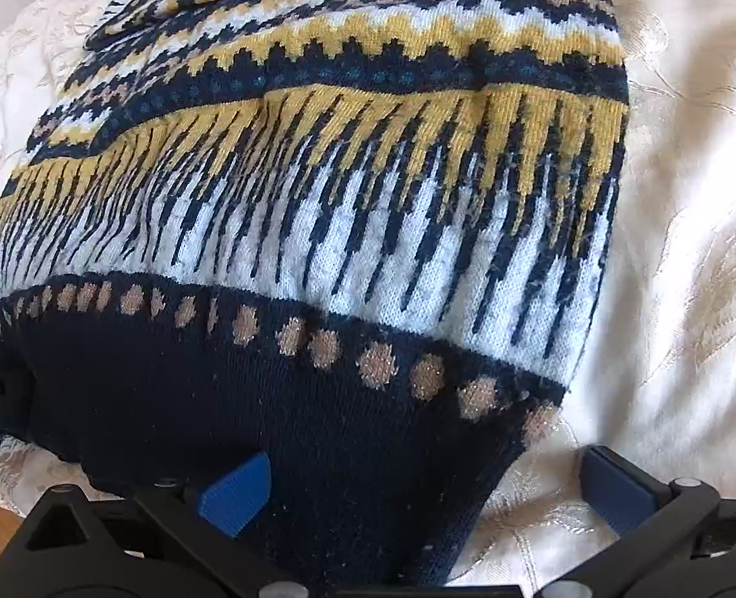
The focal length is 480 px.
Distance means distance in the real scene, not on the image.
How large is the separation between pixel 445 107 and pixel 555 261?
6.7 centimetres

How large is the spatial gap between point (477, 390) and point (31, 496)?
23.7 centimetres

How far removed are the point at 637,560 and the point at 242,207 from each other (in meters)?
0.155

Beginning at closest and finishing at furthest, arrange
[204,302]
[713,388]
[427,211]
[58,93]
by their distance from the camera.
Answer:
[713,388] → [427,211] → [204,302] → [58,93]

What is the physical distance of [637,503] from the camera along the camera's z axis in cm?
7.9

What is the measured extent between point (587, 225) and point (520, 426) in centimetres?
5.7

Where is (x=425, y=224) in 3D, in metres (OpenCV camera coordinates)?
(0.016, -0.021, 0.134)

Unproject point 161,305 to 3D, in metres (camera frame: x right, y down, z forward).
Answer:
(-0.075, 0.001, 0.163)

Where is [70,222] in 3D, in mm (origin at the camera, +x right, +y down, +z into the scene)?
(-154, -42, 211)

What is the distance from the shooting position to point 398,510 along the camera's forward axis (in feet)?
0.400

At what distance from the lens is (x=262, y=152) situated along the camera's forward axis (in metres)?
0.173

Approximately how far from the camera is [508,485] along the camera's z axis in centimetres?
11.7

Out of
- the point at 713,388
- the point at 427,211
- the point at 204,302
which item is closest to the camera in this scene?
the point at 713,388

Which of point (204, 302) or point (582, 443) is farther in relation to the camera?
point (204, 302)

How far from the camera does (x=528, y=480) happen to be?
115 millimetres

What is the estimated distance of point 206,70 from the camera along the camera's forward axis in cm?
19.4

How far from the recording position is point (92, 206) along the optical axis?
0.209 m

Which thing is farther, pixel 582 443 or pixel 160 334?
pixel 160 334

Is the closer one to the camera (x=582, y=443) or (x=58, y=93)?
(x=582, y=443)

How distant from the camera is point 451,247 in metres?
0.130

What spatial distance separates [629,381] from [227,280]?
12.6cm

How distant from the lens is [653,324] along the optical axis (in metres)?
0.111
